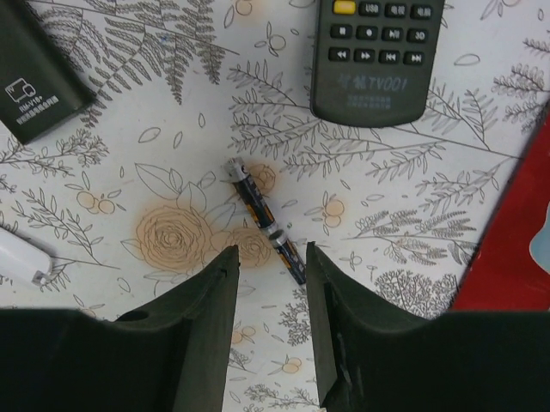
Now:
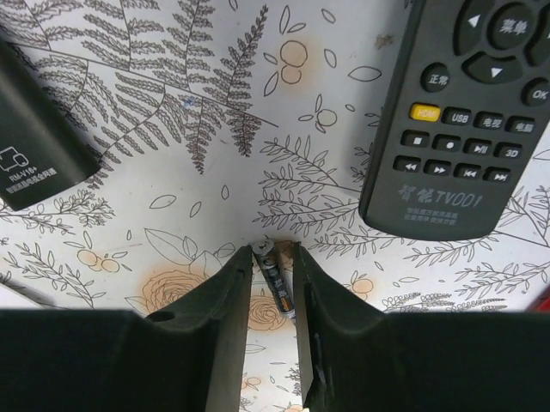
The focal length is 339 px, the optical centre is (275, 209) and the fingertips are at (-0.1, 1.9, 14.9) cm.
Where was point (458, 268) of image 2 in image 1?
[416, 181]
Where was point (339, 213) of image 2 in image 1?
[301, 132]
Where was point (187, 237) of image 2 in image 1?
[173, 169]
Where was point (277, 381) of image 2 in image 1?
[271, 329]
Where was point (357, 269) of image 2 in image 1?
[327, 190]
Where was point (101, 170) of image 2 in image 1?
[96, 108]
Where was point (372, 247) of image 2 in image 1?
[336, 165]
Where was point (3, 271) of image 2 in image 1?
[11, 222]
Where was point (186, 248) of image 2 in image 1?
[172, 181]
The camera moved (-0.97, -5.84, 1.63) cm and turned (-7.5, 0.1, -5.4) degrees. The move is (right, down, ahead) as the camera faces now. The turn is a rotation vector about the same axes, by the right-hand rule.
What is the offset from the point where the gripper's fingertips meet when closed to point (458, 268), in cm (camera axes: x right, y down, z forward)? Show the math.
In image 1: (416, 181)
Lens distortion: small
With the camera's turn undone = (416, 181) rotated by (7.5, -0.1, 5.4) degrees = (422, 149)
Disparity in y = 149 − 268 = -119 px
Pixels from centre = 149 − 209 = -60 px
Depth = (focal length × move down − pixels from centre × move ahead) / disparity = (339 × (-5.84) − (-60) × 1.63) / (-119) = (-1979.76 − (-97.8)) / (-119) = -1881.96 / (-119) = 15.8 cm
Right of the camera = (x − centre x) × depth / focal length = (458 − 275) × 15.8 / 339 = 8.5 cm
Down from the camera = (y − centre y) × depth / focal length = (268 − 209) × 15.8 / 339 = 2.7 cm
Offset = (right, down, depth) − fingertips = (8.5, 2.7, 15.8) − (-0.1, 1.9, 14.9) = (8.6, 0.8, 0.9) cm
Between the fingers? no
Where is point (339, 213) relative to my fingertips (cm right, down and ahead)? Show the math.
In image 1: (301, 132)
Lens distortion: small
With the camera's turn undone = (301, 132) rotated by (7.5, -0.1, 5.4) degrees = (311, 87)
Disparity in y = 87 − 213 = -126 px
Pixels from centre = 87 − 209 = -122 px
Depth = (focal length × move down − pixels from centre × move ahead) / disparity = (339 × (-5.84) − (-122) × 1.63) / (-126) = (-1979.76 − (-198.86)) / (-126) = -1780.9 / (-126) = 14.1 cm
Right of the camera = (x − centre x) × depth / focal length = (339 − 275) × 14.1 / 339 = 2.7 cm
Down from the camera = (y − centre y) × depth / focal length = (213 − 209) × 14.1 / 339 = 0.2 cm
Offset = (right, down, depth) − fingertips = (2.7, 0.2, 14.1) − (-0.1, 1.9, 14.9) = (2.8, -1.7, -0.8) cm
Between the fingers? maybe
